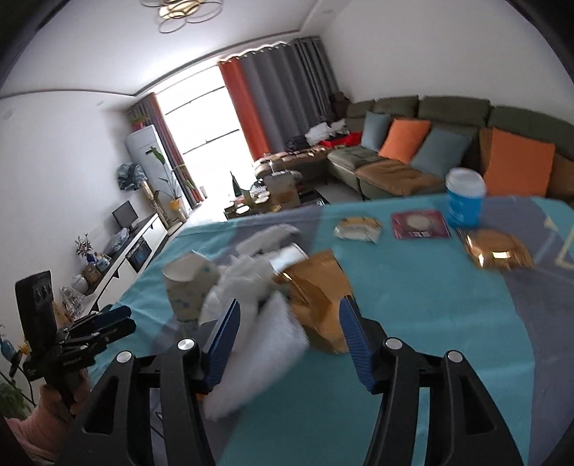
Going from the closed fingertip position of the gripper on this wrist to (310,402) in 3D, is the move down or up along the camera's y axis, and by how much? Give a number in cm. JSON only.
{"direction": "down", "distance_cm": 9.3}

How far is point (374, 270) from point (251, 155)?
12.369ft

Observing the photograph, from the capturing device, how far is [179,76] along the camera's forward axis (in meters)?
2.48

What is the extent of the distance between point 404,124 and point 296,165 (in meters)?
1.26

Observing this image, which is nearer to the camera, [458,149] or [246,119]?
[458,149]

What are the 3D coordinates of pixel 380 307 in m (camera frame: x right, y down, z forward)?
(0.091, 0.059, 0.203)

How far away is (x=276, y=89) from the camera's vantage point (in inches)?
117.46

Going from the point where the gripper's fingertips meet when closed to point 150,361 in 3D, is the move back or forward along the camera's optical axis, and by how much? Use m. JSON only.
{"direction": "back", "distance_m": 0.062}

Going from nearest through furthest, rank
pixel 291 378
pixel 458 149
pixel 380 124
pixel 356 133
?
pixel 291 378
pixel 458 149
pixel 380 124
pixel 356 133

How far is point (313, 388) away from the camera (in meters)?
0.16

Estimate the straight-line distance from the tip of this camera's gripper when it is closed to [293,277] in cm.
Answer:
6.9

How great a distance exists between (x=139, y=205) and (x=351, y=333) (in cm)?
366.5

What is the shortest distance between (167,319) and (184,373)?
0.885 feet

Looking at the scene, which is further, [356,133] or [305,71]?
[305,71]

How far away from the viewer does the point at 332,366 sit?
0.17 m

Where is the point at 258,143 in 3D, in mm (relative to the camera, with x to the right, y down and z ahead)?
(-519, -1807, 3470)

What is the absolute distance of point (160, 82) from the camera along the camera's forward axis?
234.4cm

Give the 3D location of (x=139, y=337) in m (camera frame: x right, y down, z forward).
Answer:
(-0.230, 0.135, 0.261)

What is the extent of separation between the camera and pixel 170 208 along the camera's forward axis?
10.443 feet

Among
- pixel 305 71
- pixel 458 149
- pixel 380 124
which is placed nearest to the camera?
pixel 458 149

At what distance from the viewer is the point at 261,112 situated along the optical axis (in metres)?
3.19

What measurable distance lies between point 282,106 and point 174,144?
197.7cm

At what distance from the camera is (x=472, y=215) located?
218 millimetres

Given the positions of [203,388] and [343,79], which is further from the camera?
[343,79]

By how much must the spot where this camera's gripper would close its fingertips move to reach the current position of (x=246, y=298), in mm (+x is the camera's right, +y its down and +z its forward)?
(-40, 8, 67)

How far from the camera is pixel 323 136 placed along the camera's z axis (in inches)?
108.06

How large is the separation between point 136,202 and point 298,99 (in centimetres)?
310.3
